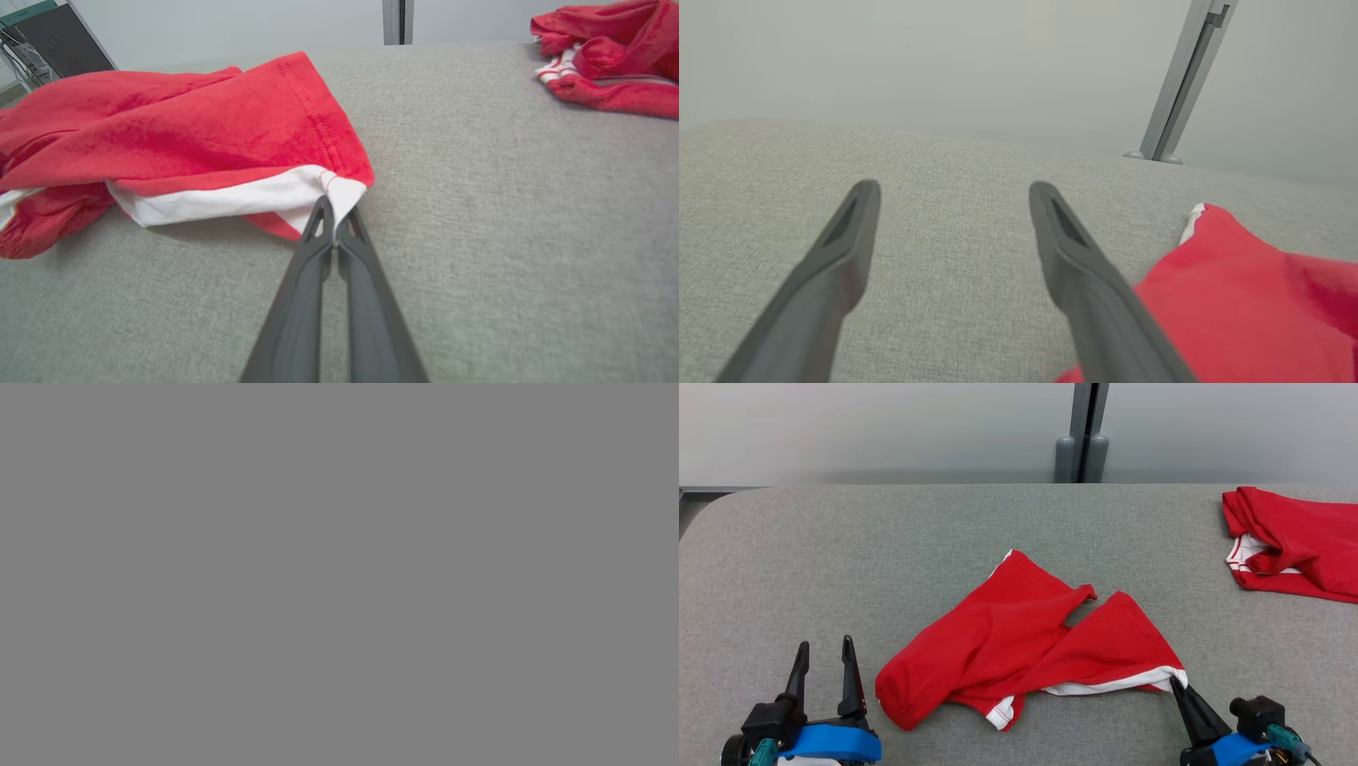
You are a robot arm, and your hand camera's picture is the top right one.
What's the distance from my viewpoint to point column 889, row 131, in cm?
Close to 41.7 centimeters.

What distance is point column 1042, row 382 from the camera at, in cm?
19.8 centimeters or so.

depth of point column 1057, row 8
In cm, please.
Close to 60.7 centimeters.

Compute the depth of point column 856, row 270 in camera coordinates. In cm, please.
I'd say 8.3 centimeters.

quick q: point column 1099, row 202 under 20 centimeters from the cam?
No

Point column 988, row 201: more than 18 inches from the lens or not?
No

